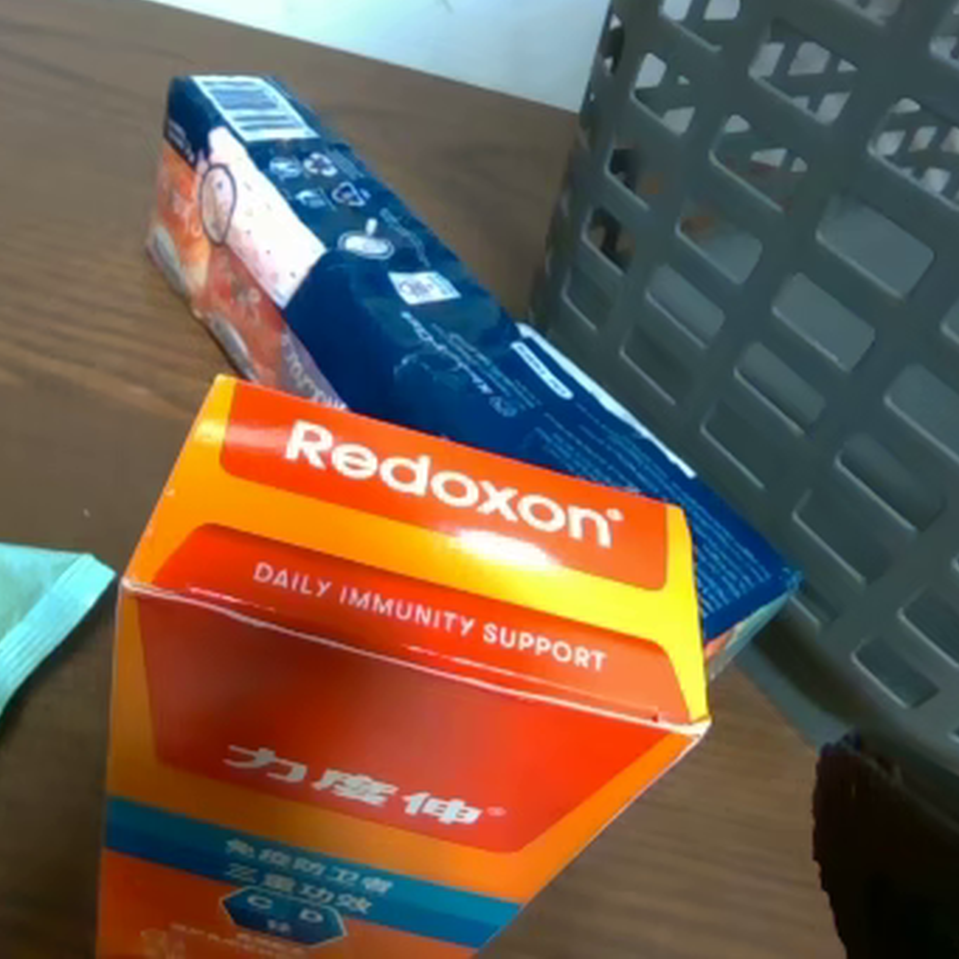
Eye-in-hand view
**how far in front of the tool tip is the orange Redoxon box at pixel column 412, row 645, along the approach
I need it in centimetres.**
Estimated 1.1 centimetres.

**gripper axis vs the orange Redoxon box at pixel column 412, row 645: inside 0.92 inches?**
Yes.

